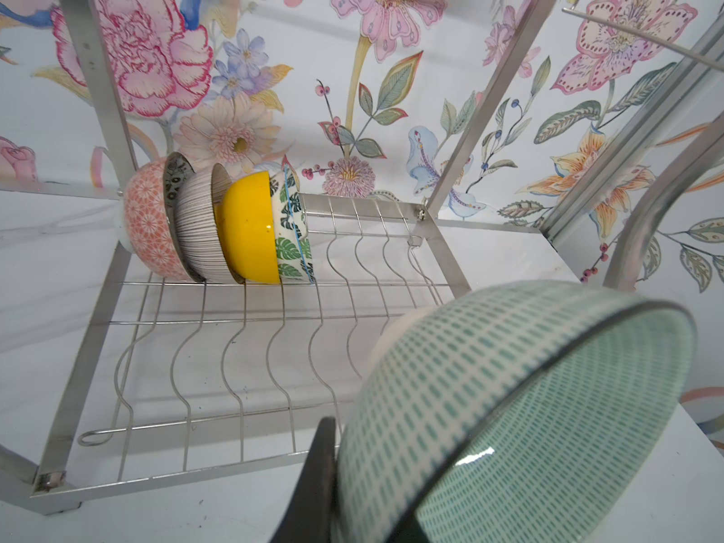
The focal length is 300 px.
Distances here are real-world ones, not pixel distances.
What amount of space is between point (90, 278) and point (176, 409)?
17.1cm

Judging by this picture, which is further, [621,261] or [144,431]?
[144,431]

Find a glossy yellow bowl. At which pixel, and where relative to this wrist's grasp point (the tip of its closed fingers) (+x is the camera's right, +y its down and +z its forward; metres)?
(247, 231), offset (-0.096, -0.082, 0.165)

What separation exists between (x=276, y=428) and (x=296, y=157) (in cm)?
34.9

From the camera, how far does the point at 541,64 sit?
1.469 ft

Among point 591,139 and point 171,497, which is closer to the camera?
point 171,497

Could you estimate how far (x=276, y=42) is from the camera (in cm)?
35.1

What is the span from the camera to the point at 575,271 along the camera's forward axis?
2.121 ft

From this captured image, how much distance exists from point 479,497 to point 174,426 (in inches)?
9.65

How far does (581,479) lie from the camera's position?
0.361 feet

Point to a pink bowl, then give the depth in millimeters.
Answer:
(149, 226), 232 millimeters

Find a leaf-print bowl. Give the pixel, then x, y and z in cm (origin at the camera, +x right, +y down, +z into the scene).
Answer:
(291,235), at (-6.2, -3.0, 26.4)

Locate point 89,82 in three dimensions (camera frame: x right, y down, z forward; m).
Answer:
(-0.226, -0.147, 0.240)

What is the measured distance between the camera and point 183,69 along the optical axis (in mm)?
347

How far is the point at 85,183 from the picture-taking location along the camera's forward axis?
1.335ft

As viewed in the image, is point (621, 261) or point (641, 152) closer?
point (621, 261)

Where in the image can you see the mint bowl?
(507, 409)

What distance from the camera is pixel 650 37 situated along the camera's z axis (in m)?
0.35

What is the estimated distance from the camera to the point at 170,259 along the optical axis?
0.804ft

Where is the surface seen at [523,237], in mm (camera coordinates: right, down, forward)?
(312, -62, 604)

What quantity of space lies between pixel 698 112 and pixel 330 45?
562 mm

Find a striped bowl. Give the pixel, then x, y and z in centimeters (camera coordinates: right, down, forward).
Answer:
[196, 226], at (-13.7, -3.5, 24.5)
